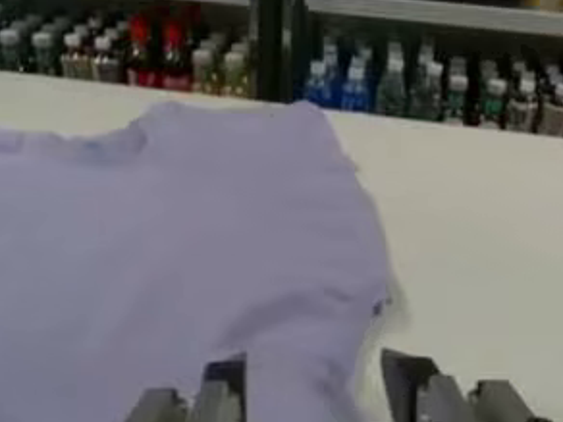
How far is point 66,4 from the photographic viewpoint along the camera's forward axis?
1.66 m

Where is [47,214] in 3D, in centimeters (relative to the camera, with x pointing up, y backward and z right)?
(-0.3, -41.7, -14.7)

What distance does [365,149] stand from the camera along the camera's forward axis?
1.707ft

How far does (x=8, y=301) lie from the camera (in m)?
0.34

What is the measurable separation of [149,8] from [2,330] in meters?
1.39

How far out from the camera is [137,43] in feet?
4.73

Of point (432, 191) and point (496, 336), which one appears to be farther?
point (432, 191)

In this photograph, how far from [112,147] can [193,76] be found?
0.99m

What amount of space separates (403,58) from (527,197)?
1.07 meters

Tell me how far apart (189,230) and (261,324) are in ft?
0.33

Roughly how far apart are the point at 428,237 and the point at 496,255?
0.04 meters

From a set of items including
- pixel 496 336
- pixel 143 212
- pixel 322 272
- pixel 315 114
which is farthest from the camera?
pixel 315 114

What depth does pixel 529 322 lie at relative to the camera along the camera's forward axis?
339 mm

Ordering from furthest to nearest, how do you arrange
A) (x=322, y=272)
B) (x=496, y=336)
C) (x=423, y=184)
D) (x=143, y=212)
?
(x=423, y=184), (x=143, y=212), (x=322, y=272), (x=496, y=336)

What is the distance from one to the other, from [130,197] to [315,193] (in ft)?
0.41

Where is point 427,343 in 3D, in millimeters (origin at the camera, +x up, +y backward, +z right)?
(-69, -322, 76)

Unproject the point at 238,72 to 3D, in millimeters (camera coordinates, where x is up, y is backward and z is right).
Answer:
(296, -1427, -90)

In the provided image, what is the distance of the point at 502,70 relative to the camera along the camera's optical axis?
1487 millimetres

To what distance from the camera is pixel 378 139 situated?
536 millimetres

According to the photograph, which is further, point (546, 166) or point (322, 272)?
point (546, 166)

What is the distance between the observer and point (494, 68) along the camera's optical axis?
142.3 cm

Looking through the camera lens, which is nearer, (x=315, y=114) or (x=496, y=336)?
(x=496, y=336)

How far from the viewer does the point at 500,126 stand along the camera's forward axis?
1391mm
